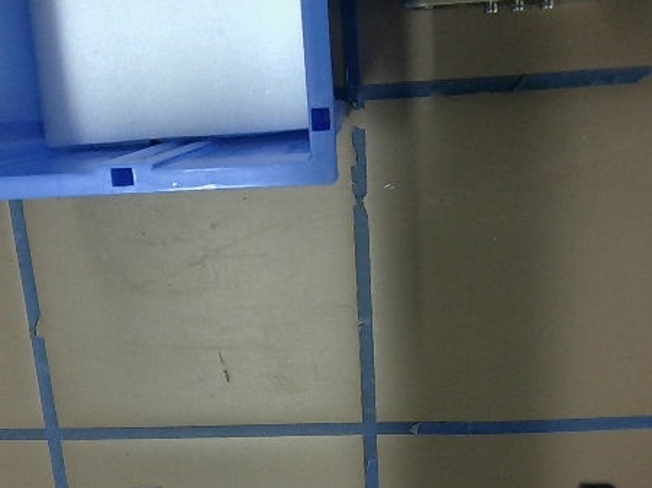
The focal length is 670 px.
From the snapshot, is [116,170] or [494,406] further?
[494,406]

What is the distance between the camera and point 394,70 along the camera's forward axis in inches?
15.59

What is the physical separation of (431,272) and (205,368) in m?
0.163

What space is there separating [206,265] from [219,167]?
156 mm

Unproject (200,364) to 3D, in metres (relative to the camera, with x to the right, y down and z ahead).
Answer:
(-0.084, 0.081, 0.448)

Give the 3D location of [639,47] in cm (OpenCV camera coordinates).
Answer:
(17.6, -11.1, 38.3)

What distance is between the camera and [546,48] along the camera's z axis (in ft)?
1.269

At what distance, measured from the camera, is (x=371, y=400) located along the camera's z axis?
1.455ft

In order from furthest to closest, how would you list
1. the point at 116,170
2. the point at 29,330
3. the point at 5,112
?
the point at 29,330, the point at 5,112, the point at 116,170

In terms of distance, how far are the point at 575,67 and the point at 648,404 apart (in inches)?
8.56

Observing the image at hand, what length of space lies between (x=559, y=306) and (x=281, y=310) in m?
0.175

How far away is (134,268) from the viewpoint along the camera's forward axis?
0.436 meters

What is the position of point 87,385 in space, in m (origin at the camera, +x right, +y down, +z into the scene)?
(-0.164, 0.098, 0.458)

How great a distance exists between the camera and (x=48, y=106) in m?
0.402

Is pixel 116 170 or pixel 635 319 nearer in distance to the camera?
pixel 116 170

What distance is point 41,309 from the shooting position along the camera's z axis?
448mm

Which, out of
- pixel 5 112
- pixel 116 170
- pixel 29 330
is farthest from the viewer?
pixel 29 330

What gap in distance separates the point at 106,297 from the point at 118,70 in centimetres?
14.7

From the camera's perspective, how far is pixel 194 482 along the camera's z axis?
46.8 centimetres

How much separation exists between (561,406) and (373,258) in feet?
0.513

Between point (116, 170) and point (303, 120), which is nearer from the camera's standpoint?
point (116, 170)

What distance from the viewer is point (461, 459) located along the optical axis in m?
0.448

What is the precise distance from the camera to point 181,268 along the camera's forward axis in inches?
17.07
